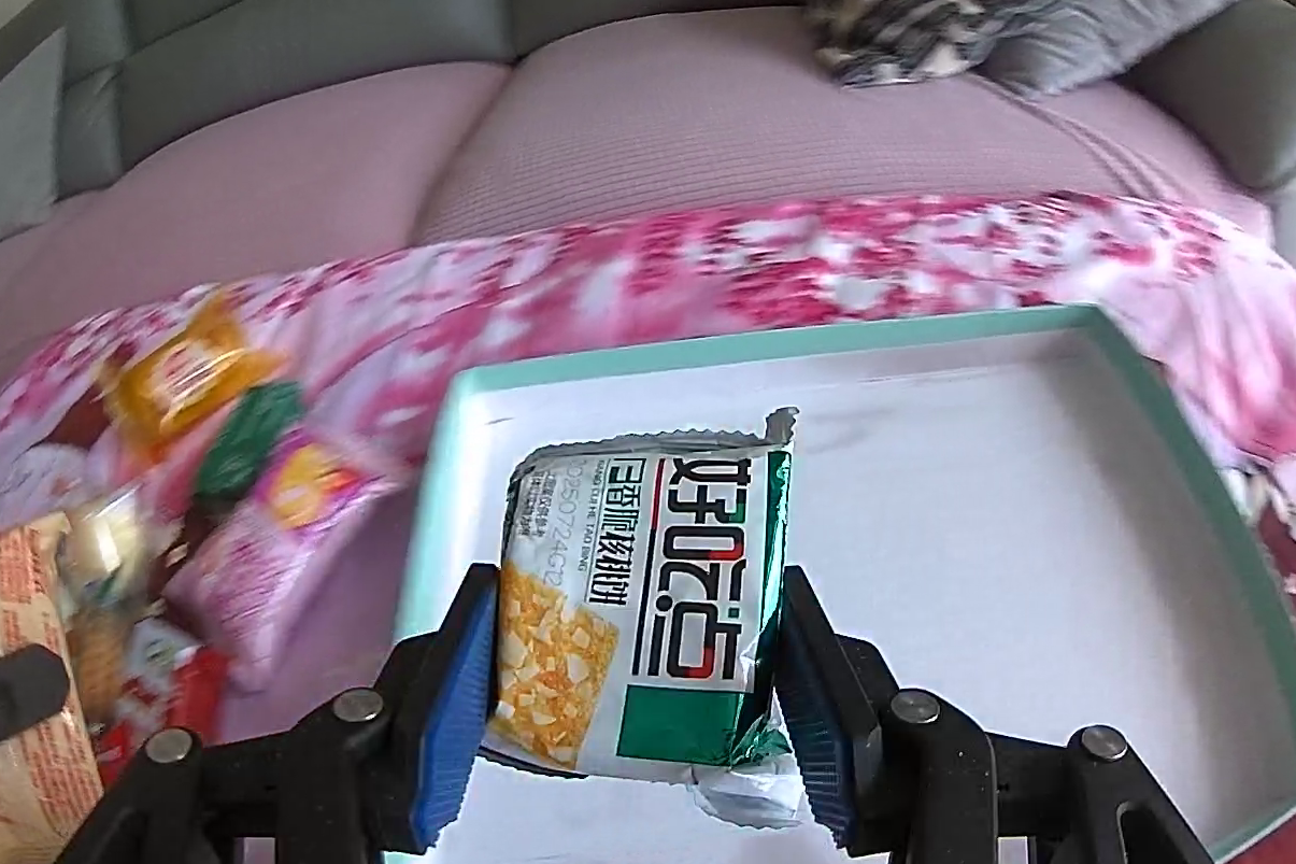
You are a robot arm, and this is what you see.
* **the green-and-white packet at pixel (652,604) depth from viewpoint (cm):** 10.3
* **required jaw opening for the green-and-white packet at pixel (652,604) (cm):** 4.6
